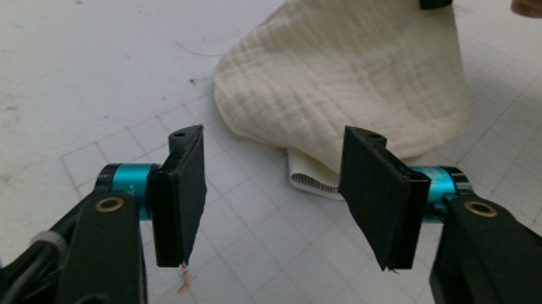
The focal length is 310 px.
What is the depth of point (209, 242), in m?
0.146
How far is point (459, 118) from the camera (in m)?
0.180
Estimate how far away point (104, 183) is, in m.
0.075
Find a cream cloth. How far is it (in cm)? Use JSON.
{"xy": [348, 61], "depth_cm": 19.3}
